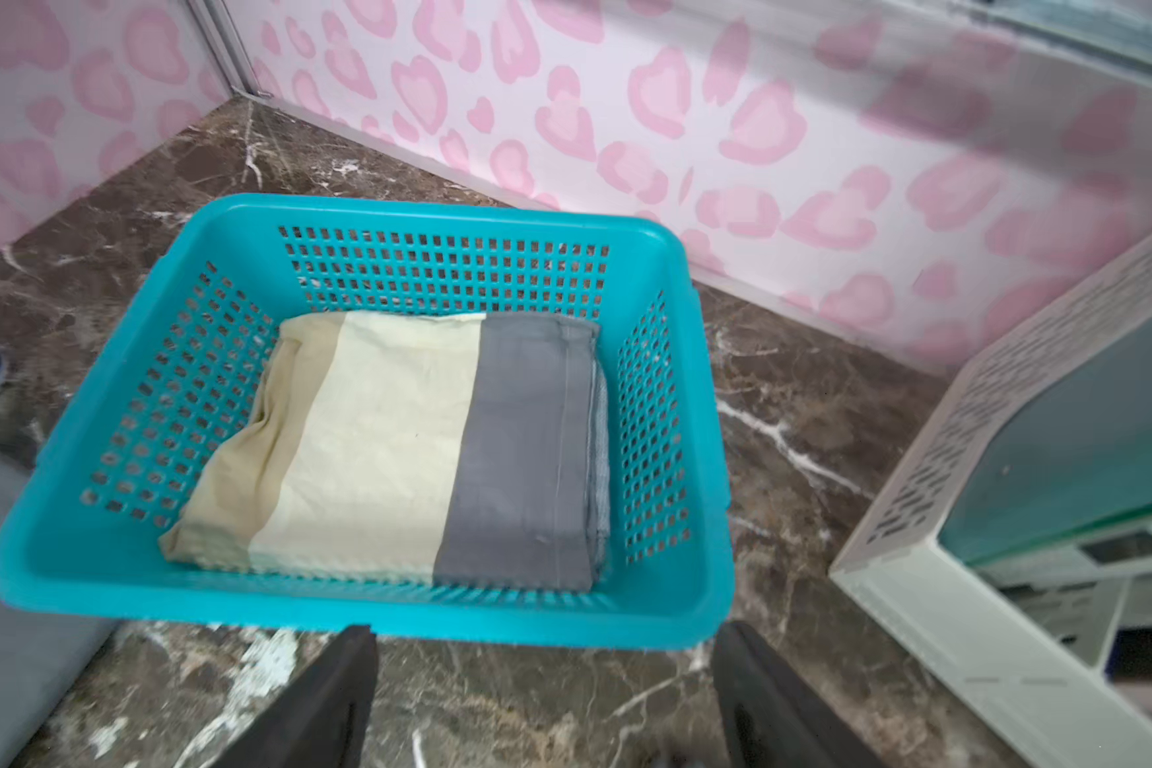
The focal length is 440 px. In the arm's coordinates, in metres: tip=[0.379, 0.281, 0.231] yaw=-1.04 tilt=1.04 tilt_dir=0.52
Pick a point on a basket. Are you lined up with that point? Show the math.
Basket: pixel (431, 212)
Going straight down, the gripper lands at: (531, 688)
Offset right in the picture ≈ -0.080 m
Offset up in the picture ≈ 0.274 m
Picture right, in the arm's axes = (cos(yaw), sin(yaw)) = (cos(-1.04), sin(-1.04)) = (0.506, -0.862)
Picture up, in the arm's axes = (-sin(yaw), cos(yaw)) = (0.862, 0.506)
Move = offset right × picture right + offset up × picture up = -0.080 × (0.506, -0.862) + 0.274 × (0.862, 0.506) = (0.196, 0.208) m
Target = tip + move = (0.379, 0.281) + (0.196, 0.208) = (0.575, 0.489) m
Distance to move = √(0.196² + 0.208²) = 0.286 m
Lined up (within 0.02 m)? 0.286 ≥ 0.02, so no
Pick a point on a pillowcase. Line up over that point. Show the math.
Pillowcase: pixel (405, 446)
Going straight down, the gripper lands at: (531, 688)
Offset right in the picture ≈ -0.097 m
Offset up in the picture ≈ 0.141 m
Picture right, in the arm's axes = (cos(yaw), sin(yaw)) = (cos(-1.04), sin(-1.04)) = (0.506, -0.862)
Picture up, in the arm's axes = (-sin(yaw), cos(yaw)) = (0.862, 0.506)
Move = offset right × picture right + offset up × picture up = -0.097 × (0.506, -0.862) + 0.141 × (0.862, 0.506) = (0.072, 0.155) m
Target = tip + move = (0.379, 0.281) + (0.072, 0.155) = (0.451, 0.436) m
Distance to move = √(0.072² + 0.155²) = 0.171 m
Lined up before the move (within 0.02 m)? 0.171 ≥ 0.02, so no
